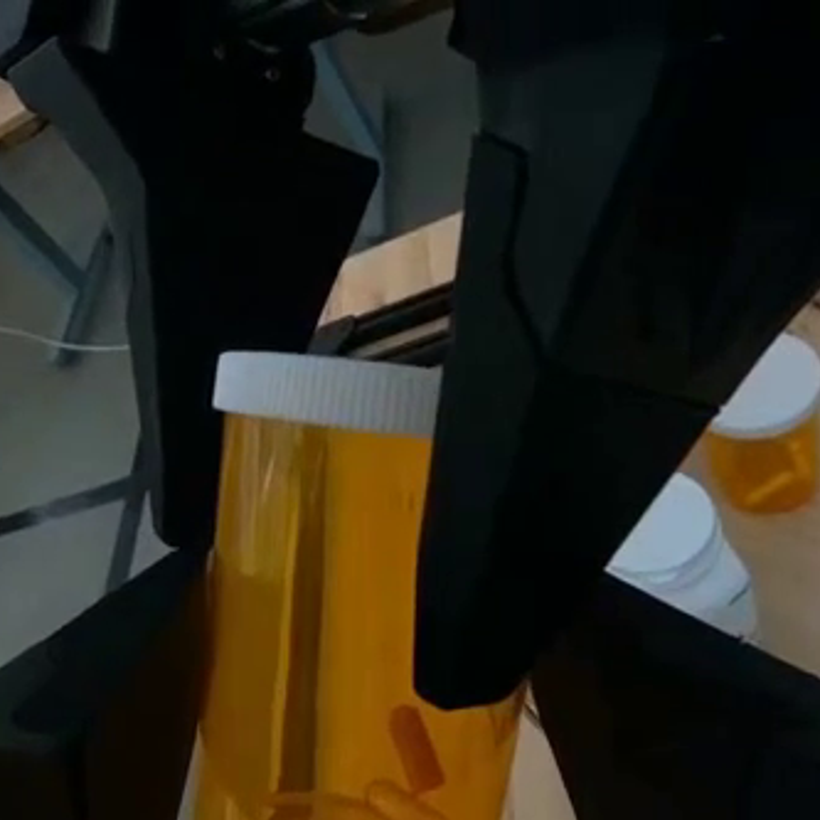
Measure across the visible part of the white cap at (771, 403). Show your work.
Physical size: about 4.0 cm
Edges: (746, 437), (814, 350)
Size in the image = sqrt((814 - 746)^2 + (437 - 350)^2) = 110 px
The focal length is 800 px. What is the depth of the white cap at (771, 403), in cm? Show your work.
Depth = focal length * physical size / size in the image = 800 * 4.0 / 110 = 29.1 cm
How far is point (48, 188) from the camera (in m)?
3.855
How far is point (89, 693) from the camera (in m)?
0.065
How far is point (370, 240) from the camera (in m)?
2.312
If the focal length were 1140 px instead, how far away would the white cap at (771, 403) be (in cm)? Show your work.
Depth = focal length * physical size / size in the image = 1140 * 4.0 / 110 = 41.5 cm
